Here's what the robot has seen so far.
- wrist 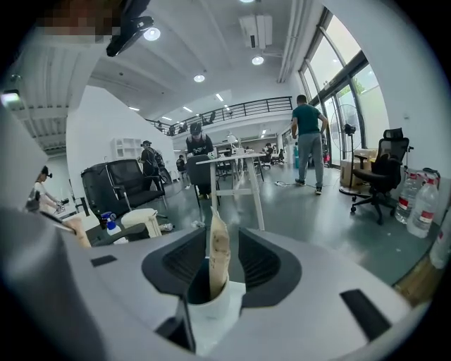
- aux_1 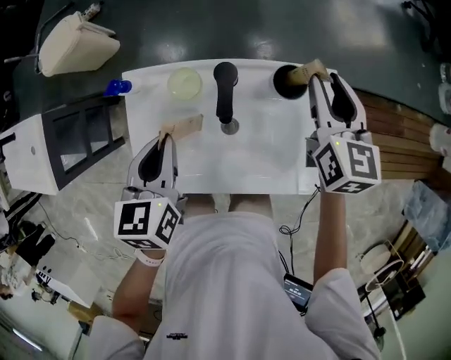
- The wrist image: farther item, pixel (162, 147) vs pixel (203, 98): pixel (203, 98)
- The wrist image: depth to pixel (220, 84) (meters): 4.73
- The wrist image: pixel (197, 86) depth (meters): 4.81
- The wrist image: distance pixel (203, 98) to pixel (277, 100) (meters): 4.23
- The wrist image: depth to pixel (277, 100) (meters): 4.46
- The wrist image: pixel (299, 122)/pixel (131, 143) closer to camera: pixel (299, 122)
